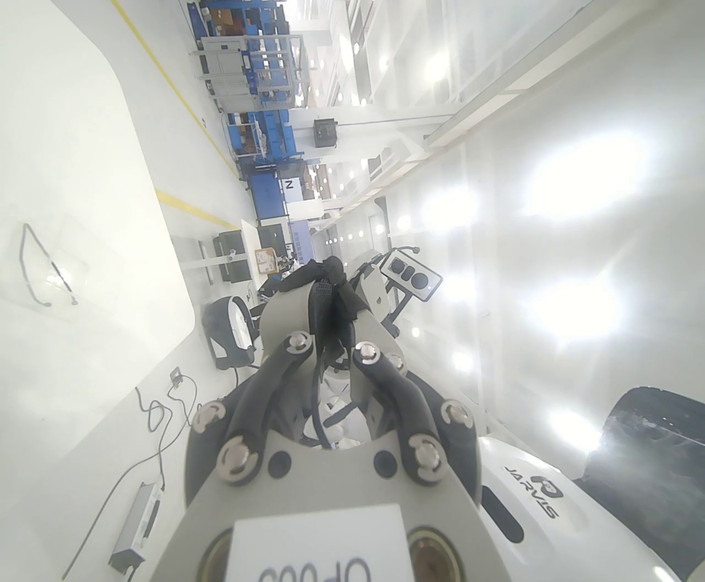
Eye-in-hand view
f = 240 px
> Depth difference? the spot at pixel (546,225) vs. the spot at pixel (608,83).
1: 14.3cm
2: 28.0cm
3: 54.7cm
3
> If you stretched a string from the spot at pixel (163,482) straight to the spot at pixel (60,478), how long would it be?
1: 15.6cm
2: 28.3cm
3: 51.4cm
4: 8.6cm
3
> distance from camera to the spot at pixel (193,345)?
1: 179.9cm
2: 279.8cm
1
> From where this photo was taken, how far away is the spot at pixel (163,482)?
1: 79.2cm
2: 52.6cm
3: 35.0cm
4: 119.1cm
4
